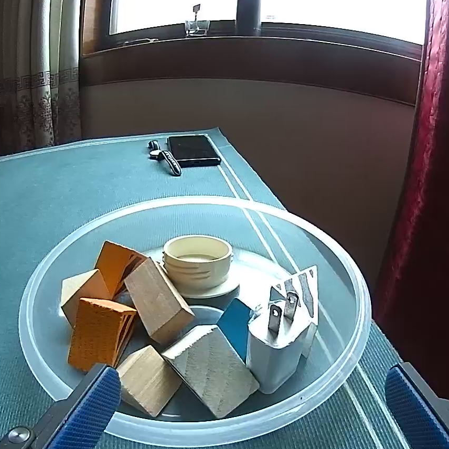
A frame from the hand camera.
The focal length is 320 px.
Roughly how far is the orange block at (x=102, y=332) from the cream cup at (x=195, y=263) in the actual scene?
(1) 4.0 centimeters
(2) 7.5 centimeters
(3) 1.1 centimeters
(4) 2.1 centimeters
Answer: 2
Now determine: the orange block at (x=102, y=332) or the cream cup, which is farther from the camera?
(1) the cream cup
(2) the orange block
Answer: 1
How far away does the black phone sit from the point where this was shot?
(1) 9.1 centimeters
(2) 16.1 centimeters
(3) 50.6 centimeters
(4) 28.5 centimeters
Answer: 3
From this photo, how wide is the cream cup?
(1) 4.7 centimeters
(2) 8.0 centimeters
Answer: 1
